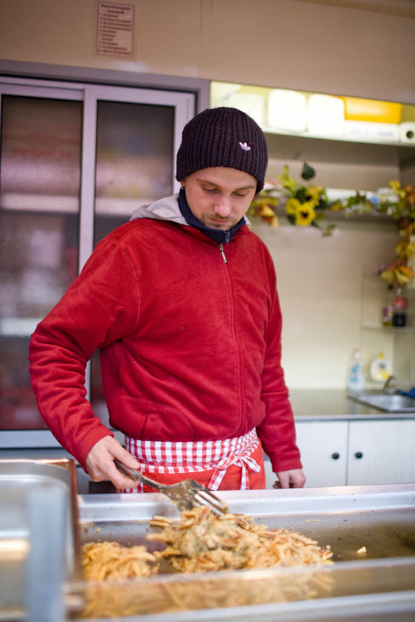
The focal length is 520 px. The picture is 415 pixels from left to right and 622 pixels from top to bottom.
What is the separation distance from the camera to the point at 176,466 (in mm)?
1310

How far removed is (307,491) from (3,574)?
62 centimetres

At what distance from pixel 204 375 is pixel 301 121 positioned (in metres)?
1.87

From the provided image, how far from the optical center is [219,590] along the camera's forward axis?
59 centimetres

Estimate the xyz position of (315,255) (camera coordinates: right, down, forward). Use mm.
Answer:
(668, -345, 3248)

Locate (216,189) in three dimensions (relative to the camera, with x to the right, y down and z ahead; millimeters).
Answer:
(23, -305, 1308)

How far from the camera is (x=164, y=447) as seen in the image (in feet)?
4.29

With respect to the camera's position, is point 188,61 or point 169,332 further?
point 188,61

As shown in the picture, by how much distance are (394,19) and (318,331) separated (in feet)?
5.75

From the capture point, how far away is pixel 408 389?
318 cm

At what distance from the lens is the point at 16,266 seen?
7.75 ft

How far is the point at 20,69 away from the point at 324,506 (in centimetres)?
213

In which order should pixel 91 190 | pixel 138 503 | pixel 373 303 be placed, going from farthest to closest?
pixel 373 303 → pixel 91 190 → pixel 138 503

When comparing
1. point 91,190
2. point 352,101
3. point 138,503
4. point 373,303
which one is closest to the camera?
point 138,503

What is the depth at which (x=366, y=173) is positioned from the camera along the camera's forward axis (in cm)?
331

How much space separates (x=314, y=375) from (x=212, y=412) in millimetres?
2054

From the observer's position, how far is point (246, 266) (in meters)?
1.50

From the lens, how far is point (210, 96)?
2.49 m

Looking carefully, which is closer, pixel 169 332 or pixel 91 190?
pixel 169 332

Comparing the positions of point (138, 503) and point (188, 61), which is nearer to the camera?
point (138, 503)

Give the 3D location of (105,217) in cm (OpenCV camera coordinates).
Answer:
(-47, -43, 242)

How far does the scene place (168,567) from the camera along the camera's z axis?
85 cm

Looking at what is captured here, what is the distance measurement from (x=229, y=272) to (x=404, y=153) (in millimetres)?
2289
